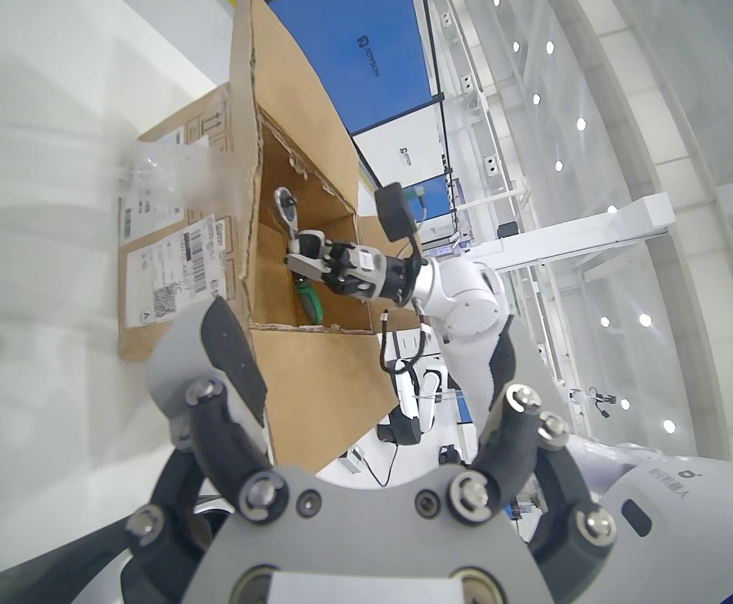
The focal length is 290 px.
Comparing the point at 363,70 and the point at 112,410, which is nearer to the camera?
the point at 112,410

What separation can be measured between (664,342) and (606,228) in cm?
196.6

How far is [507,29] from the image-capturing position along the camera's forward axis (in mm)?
5109

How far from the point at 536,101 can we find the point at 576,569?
23.894ft

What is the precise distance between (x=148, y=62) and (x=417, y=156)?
3.450m

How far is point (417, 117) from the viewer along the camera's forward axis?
2815 millimetres

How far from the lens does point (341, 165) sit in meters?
0.470

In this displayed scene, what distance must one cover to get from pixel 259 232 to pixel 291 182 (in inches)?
4.69

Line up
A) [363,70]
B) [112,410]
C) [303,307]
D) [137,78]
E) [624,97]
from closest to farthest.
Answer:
[112,410] < [137,78] < [303,307] < [363,70] < [624,97]

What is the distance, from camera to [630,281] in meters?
4.466

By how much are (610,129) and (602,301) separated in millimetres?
2994

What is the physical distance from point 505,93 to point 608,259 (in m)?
3.865

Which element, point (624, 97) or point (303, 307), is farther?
point (624, 97)

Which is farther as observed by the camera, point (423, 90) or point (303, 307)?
point (423, 90)

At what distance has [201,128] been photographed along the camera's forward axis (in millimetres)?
267

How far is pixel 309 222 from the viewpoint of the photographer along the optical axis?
53.8 cm

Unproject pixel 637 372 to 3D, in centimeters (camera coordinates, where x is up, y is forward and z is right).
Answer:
(-122.5, 454.0, 466.0)

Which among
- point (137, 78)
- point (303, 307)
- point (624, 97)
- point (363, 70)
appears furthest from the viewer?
point (624, 97)

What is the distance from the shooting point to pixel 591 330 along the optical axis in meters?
5.535

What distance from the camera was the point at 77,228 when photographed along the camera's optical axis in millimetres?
247

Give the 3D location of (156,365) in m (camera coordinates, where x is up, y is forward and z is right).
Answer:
(-0.019, 0.082, -0.062)

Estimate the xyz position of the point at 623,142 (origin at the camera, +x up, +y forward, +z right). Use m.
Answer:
(2.387, 3.891, 3.812)

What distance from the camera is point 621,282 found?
15.263 ft
